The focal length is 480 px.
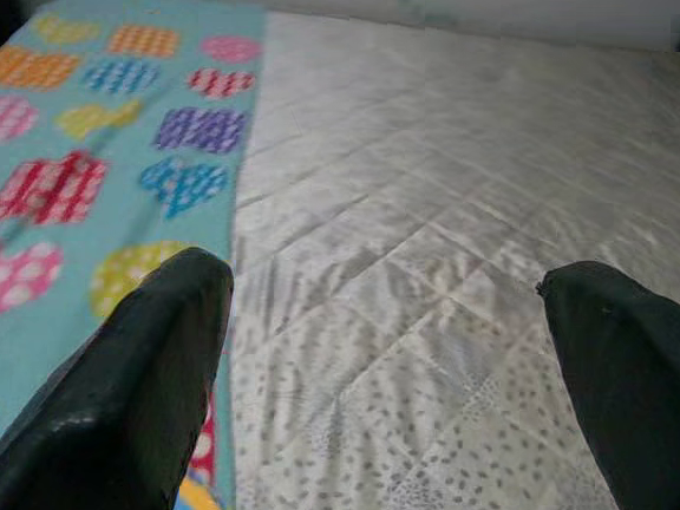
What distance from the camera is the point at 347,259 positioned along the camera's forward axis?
0.603 m

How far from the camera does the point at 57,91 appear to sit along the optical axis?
0.800m

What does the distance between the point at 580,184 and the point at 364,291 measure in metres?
0.466

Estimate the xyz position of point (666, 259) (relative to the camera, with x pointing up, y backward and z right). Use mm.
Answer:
(-6, -674, 467)

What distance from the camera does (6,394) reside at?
424 mm

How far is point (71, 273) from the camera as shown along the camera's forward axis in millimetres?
529

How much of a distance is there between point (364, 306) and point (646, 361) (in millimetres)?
483

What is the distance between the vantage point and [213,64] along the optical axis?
0.950 meters

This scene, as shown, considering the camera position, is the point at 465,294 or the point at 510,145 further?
the point at 510,145

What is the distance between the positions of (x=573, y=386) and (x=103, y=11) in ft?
4.070

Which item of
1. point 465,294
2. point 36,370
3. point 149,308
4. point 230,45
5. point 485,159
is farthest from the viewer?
point 230,45

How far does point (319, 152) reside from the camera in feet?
2.528

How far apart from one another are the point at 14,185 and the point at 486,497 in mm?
653

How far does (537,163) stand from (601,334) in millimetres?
823

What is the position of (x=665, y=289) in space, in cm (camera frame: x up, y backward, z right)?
(-4.6, -62.5, 43.1)

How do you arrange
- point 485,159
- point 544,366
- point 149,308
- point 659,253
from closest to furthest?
1. point 149,308
2. point 544,366
3. point 659,253
4. point 485,159

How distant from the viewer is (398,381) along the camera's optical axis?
48.2cm

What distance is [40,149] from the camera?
2.244 feet

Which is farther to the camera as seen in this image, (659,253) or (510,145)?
(510,145)

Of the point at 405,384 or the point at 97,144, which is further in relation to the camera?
the point at 97,144

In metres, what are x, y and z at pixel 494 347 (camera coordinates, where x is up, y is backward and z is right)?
(-0.102, -0.525, 0.170)

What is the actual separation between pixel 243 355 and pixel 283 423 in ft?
0.273

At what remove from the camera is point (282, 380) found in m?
0.469
